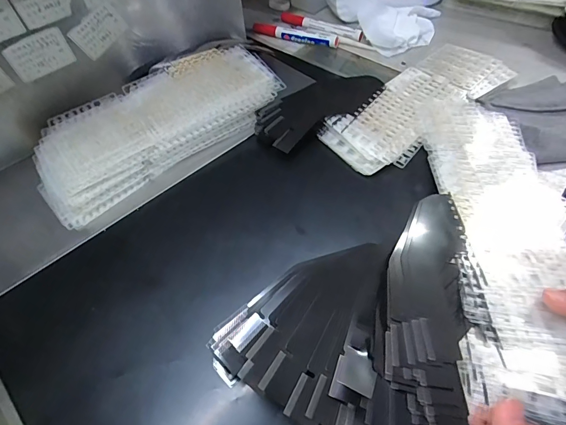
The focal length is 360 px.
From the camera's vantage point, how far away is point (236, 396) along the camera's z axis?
0.260 meters

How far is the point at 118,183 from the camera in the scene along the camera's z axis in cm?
37.4

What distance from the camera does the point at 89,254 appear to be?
0.338 m

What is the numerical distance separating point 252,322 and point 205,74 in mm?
304

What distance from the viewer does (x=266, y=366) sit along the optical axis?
0.240 metres

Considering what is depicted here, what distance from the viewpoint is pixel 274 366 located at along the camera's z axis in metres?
0.240

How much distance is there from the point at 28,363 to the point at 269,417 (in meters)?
0.197

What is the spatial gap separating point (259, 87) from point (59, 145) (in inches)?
8.94

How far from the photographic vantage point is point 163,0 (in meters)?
0.433

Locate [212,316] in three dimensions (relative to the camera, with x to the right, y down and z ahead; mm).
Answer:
(-58, 86, 296)

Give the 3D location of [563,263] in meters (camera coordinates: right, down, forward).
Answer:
(0.213, 0.038, 0.271)

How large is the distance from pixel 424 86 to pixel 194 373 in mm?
399

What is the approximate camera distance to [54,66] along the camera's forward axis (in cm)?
39.7

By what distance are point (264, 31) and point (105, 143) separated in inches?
12.59

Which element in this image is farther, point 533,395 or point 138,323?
point 138,323

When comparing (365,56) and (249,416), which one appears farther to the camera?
(365,56)

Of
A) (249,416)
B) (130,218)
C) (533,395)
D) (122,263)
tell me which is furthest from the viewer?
(130,218)

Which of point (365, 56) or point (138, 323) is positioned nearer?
point (138, 323)

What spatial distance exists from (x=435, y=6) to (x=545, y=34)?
0.168 metres

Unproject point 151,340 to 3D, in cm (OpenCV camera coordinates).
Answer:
(-10.6, 10.4, 28.9)

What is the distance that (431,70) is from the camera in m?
0.455

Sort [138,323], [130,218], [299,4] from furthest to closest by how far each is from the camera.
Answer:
[299,4]
[130,218]
[138,323]

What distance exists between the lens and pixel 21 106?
1.330 ft
